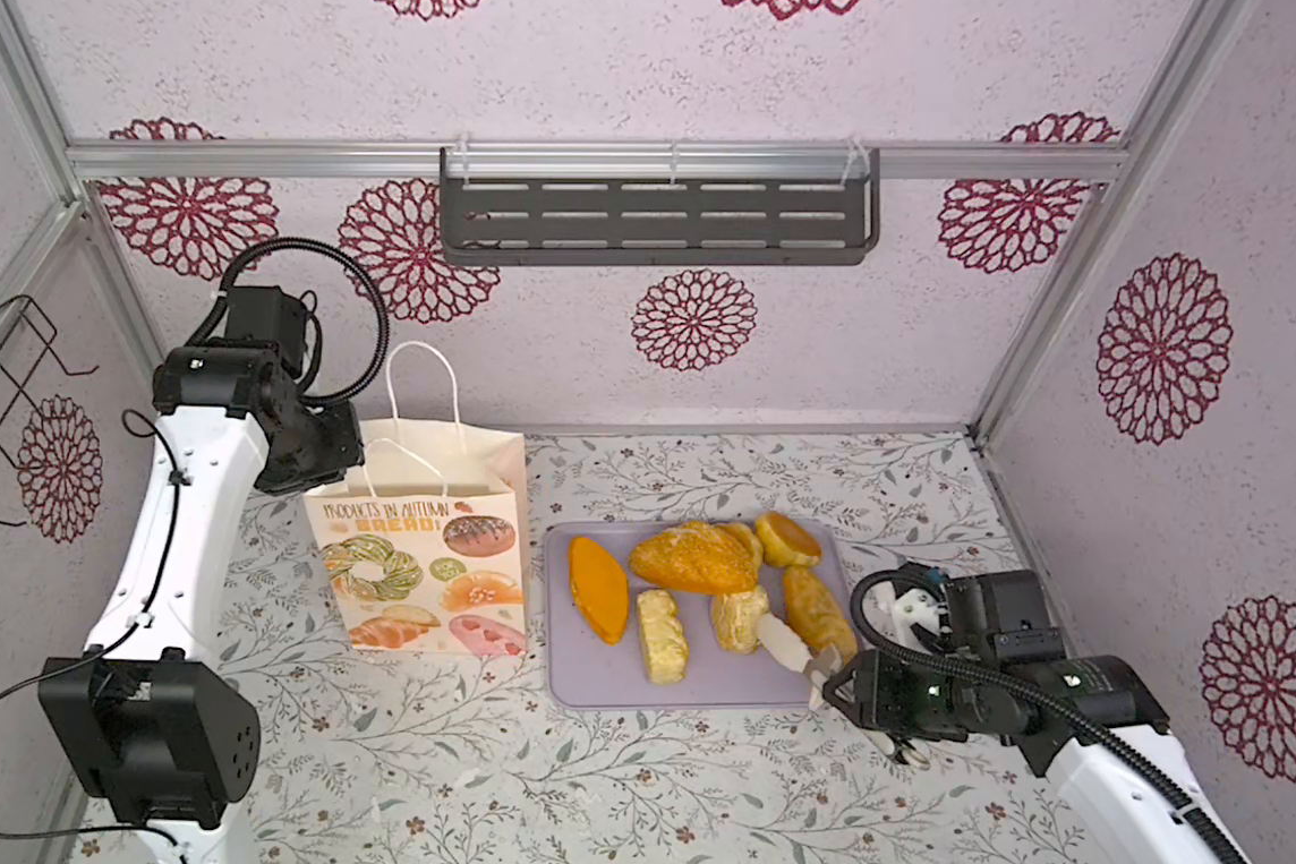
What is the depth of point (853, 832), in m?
0.872
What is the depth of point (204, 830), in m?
0.544
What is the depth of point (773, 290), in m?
1.112
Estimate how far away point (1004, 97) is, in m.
0.912
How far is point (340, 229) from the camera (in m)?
1.033
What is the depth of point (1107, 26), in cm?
85.7
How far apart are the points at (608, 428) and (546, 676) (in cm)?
44.1
